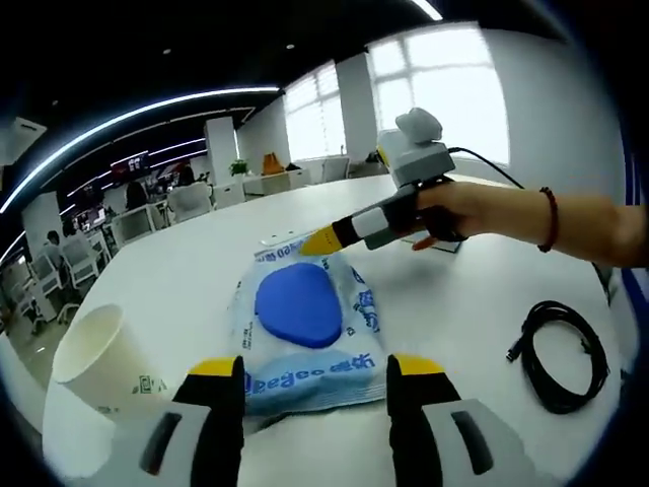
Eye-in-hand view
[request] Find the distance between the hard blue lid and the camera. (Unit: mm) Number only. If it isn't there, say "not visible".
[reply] 186
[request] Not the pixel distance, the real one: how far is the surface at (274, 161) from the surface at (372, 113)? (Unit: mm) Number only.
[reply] 1667
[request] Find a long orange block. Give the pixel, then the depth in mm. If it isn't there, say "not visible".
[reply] not visible
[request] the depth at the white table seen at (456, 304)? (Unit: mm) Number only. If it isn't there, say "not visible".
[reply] 184
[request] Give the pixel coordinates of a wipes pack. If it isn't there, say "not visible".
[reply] (304, 323)
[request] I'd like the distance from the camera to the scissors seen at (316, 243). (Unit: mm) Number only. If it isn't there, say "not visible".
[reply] not visible
